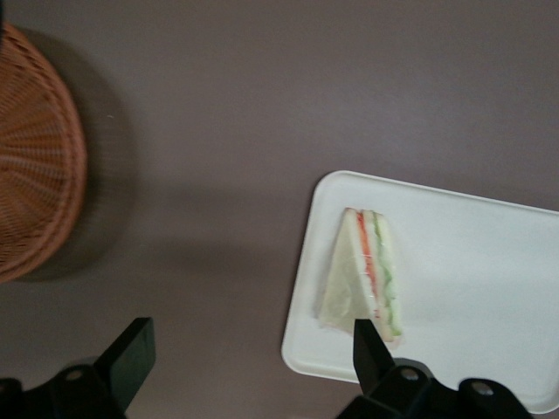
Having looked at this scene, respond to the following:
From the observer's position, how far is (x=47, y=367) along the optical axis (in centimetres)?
44.6

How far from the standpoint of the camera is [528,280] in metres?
0.415

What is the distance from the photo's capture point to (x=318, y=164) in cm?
39.4

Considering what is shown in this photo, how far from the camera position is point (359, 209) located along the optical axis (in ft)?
1.313

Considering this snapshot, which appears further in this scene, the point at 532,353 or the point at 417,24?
the point at 532,353

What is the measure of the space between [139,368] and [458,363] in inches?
17.28

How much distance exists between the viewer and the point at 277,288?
0.423 metres

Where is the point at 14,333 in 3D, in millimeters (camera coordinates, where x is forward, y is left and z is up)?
(437, 347, -154)

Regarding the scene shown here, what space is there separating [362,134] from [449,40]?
0.446ft

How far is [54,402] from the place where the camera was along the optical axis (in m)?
0.092

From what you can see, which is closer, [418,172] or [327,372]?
[418,172]

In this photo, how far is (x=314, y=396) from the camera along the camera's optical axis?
17.75 inches

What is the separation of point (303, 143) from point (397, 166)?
0.113 m

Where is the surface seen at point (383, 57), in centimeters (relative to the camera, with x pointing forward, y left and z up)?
(37.1, -11.2, 17.3)

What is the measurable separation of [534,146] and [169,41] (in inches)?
16.92

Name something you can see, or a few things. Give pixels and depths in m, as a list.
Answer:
- tray (472, 288): 0.418 m

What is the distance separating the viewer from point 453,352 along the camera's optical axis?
434mm
